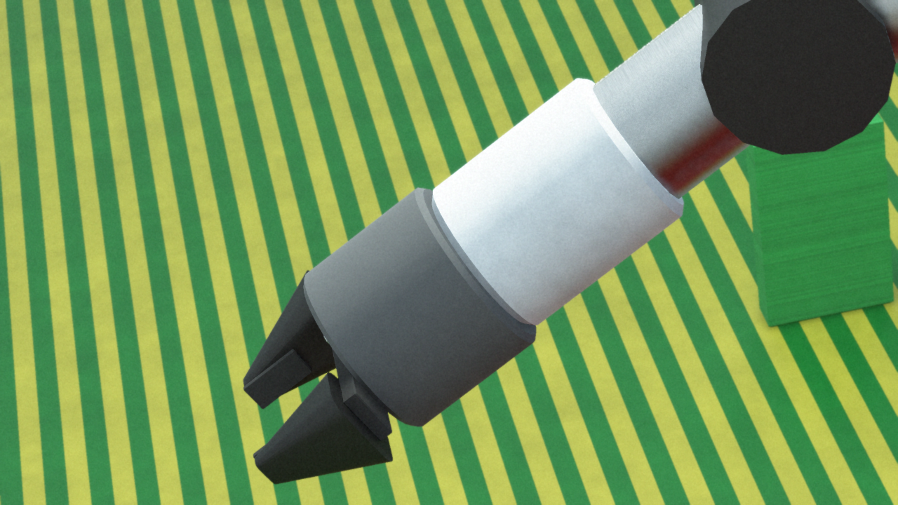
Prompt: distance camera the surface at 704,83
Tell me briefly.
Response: The camera is 39.2 in from the surface at 704,83.

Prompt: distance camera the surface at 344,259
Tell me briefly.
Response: The camera is 40.8 in from the surface at 344,259.

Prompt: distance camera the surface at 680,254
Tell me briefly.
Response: The camera is 112.5 in from the surface at 680,254.

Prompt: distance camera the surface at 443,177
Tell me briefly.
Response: The camera is 120.0 in from the surface at 443,177.

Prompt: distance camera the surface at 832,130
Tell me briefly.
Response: The camera is 39.5 in from the surface at 832,130.

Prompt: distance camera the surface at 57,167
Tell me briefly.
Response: The camera is 125.1 in from the surface at 57,167.

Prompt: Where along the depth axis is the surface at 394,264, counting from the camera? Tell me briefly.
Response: The camera is 40.2 in from the surface at 394,264.

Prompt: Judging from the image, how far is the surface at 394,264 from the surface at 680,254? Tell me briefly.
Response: About 72.9 in.

